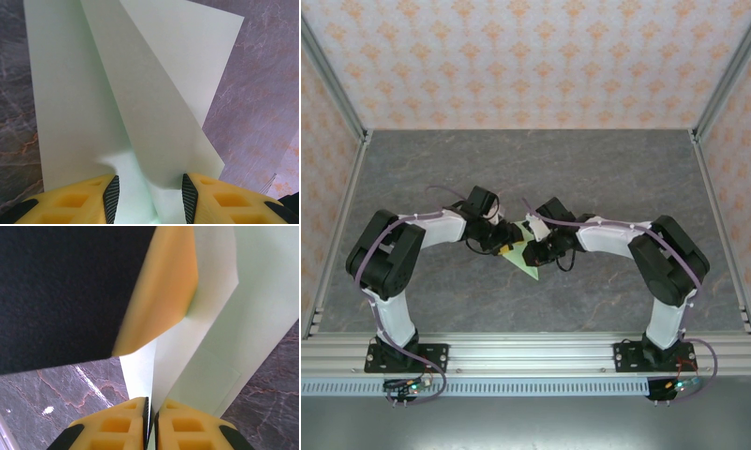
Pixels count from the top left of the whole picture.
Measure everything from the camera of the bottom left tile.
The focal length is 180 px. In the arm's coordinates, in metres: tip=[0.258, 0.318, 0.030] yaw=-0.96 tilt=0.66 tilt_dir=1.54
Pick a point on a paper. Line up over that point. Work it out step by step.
Paper: pixel (219, 333)
Spot straight below the gripper: (165, 395)
Gap right in the picture ~ 0.029 m
Gap up in the picture ~ 0.037 m
Picture right, in the arm's axes = (cos(yaw), sin(yaw)) = (cos(-0.96), sin(-0.96)) = (0.574, -0.819)
Picture up, in the arm's axes = (-sin(yaw), cos(yaw)) = (0.819, 0.574)
Move = gap right * picture right + gap up * picture up = 0.029 * (0.574, -0.819) + 0.037 * (0.819, 0.574) = (0.047, -0.003) m
Goal = tip + move = (0.258, 0.318) + (0.047, -0.003) = (0.305, 0.315) m
Distance to move = sqrt(0.047**2 + (-0.003)**2) = 0.047 m
Already lined up (within 0.02 m)? 0.047 >= 0.02, so no
